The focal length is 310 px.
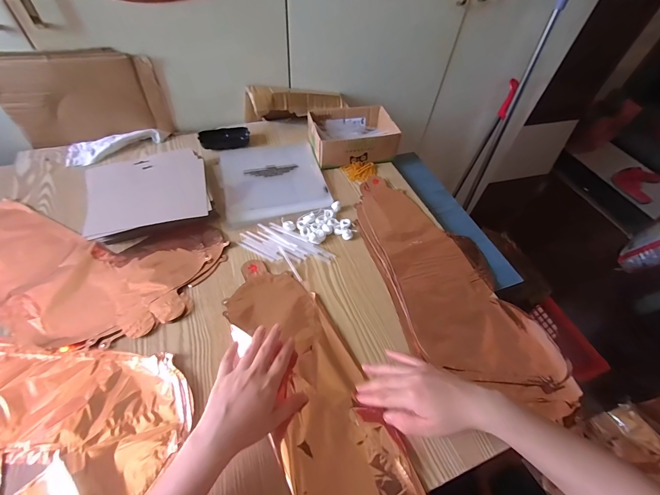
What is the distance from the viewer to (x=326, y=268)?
53.7cm

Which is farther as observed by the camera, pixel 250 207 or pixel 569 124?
pixel 569 124

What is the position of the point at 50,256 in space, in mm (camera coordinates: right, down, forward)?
(-461, 15, 515)

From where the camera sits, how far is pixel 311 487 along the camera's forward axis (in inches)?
13.80

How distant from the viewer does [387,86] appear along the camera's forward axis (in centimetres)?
96.8

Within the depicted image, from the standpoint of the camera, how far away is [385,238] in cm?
58.0

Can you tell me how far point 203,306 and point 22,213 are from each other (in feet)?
1.321

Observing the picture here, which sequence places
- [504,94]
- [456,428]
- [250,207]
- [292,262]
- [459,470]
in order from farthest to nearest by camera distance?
[504,94], [250,207], [292,262], [459,470], [456,428]

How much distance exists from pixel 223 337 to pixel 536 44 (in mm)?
1117

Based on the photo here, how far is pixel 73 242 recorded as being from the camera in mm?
533

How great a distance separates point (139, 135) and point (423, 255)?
66.0 centimetres

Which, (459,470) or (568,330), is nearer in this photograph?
(459,470)

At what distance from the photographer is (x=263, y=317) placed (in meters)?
0.471

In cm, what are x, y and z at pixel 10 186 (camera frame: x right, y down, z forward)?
(-62.7, -12.0, 61.1)

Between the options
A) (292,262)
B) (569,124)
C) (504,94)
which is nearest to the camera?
(292,262)

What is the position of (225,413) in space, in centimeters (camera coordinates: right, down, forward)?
(-11.1, 17.6, 33.1)

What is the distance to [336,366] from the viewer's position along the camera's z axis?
433mm

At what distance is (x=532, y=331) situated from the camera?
19.53 inches

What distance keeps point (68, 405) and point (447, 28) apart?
3.570 ft

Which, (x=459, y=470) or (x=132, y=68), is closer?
(x=459, y=470)

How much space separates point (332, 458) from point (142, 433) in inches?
9.03

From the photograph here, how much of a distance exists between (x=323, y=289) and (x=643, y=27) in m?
2.504

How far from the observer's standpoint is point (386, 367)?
0.400 metres
